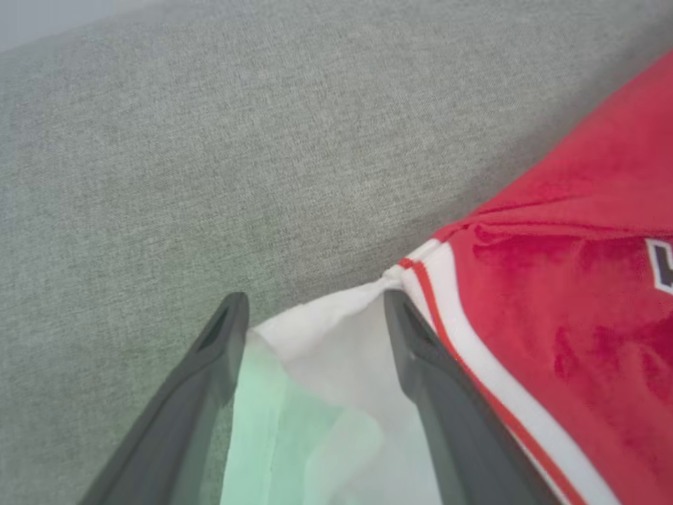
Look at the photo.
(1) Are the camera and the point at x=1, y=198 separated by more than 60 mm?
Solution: Yes.
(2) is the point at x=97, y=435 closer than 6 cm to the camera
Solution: No.
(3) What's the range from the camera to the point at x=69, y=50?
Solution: 18 cm.
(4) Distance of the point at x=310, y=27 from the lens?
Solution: Estimated at 18 cm.
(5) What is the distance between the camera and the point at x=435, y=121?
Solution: The point at x=435, y=121 sits about 16 cm away.
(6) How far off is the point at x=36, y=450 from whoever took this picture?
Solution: Somewhere near 11 cm.
